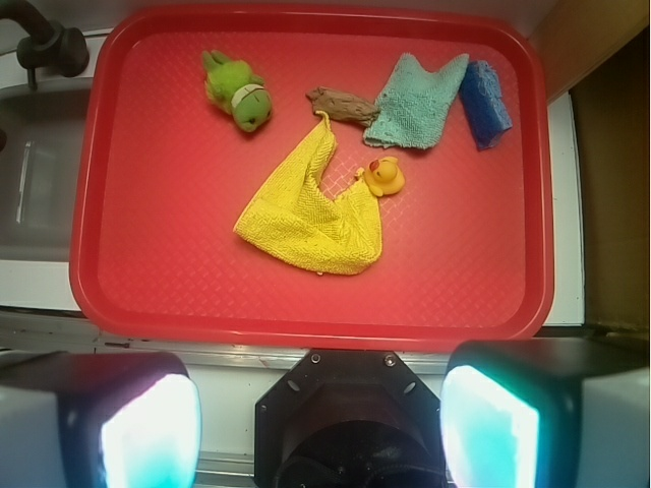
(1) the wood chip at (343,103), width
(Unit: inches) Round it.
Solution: Roughly 1in
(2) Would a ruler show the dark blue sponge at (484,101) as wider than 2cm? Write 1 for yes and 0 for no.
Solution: 1
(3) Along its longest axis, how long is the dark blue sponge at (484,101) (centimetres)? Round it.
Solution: Roughly 8cm
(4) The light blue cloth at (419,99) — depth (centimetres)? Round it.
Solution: Roughly 30cm
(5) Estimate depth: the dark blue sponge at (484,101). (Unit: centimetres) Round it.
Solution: Roughly 29cm
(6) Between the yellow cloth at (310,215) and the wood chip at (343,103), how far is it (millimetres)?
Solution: Roughly 107mm
